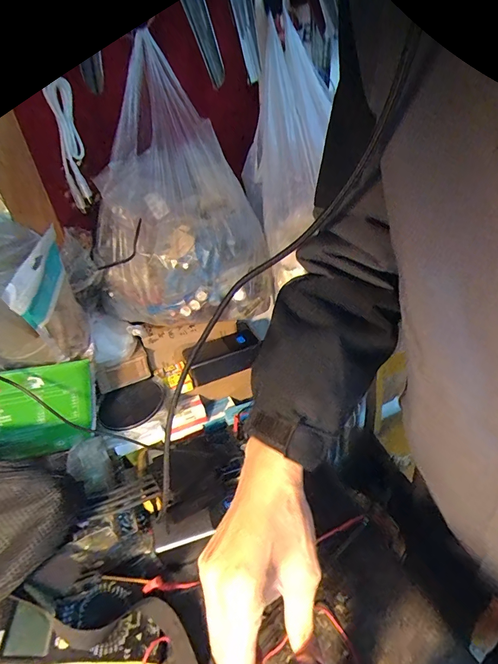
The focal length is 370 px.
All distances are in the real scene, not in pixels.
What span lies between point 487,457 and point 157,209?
409 millimetres

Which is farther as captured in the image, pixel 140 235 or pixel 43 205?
pixel 43 205

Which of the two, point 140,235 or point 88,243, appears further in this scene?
point 88,243

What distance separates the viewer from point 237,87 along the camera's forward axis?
488 millimetres

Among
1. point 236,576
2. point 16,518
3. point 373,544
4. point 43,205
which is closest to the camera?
point 236,576

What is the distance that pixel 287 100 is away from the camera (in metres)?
0.467

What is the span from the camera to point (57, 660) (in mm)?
334

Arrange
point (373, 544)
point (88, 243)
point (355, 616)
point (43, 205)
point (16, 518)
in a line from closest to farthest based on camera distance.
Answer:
1. point (16, 518)
2. point (355, 616)
3. point (373, 544)
4. point (88, 243)
5. point (43, 205)

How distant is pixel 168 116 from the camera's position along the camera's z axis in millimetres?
425

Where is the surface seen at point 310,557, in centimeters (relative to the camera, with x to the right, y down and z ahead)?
(4.5, 16.6, 26.9)

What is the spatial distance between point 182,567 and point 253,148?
1.893 feet

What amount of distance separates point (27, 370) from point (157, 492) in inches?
8.11

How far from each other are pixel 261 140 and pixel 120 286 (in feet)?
0.925

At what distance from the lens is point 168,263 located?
0.438 metres

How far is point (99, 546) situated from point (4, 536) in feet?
0.372

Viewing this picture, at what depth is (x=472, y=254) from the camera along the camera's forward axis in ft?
0.709

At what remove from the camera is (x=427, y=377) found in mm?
266

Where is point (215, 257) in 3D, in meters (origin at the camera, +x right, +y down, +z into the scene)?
(-0.041, -0.091, 0.448)

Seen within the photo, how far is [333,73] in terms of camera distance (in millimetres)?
490

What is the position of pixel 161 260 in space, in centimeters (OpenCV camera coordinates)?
(-10.4, -8.6, 43.7)

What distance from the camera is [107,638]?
1.200ft

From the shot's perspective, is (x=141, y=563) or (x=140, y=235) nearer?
(x=140, y=235)

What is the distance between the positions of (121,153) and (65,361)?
0.259m
